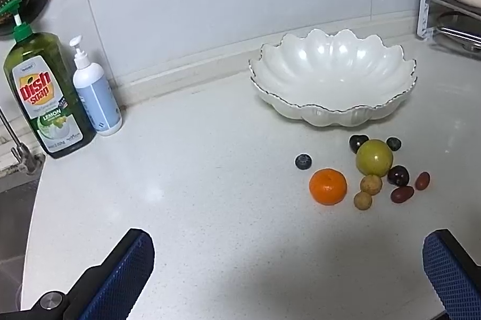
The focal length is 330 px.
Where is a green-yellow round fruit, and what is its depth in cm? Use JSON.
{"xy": [373, 154], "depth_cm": 40.2}
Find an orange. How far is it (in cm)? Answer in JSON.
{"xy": [329, 186], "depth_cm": 38.3}
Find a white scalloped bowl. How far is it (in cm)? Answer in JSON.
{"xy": [346, 81], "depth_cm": 60.6}
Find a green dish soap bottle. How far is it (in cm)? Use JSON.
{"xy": [36, 73], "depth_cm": 40.4}
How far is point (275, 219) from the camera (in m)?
0.386
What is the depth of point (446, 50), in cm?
71.5
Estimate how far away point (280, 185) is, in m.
0.429
